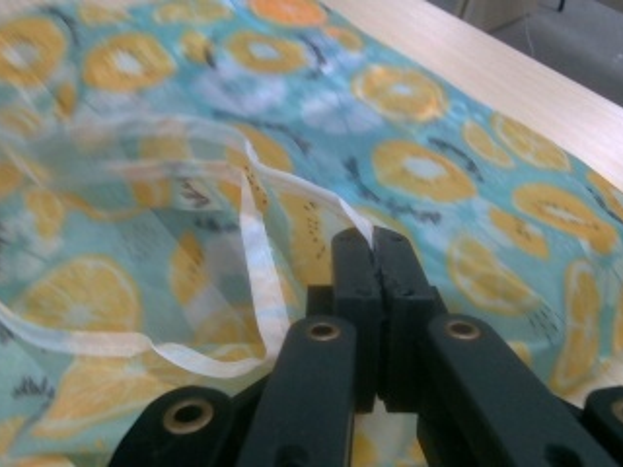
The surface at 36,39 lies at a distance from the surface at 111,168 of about 10.3 cm.
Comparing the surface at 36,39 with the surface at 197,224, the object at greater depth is the surface at 36,39.
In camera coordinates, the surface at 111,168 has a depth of 21.0 cm.
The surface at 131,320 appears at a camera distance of 17.4 cm.
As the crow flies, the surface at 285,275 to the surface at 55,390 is 9.3 cm.
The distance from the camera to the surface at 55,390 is 15.6 cm.
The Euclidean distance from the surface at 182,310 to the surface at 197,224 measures 3.8 cm.
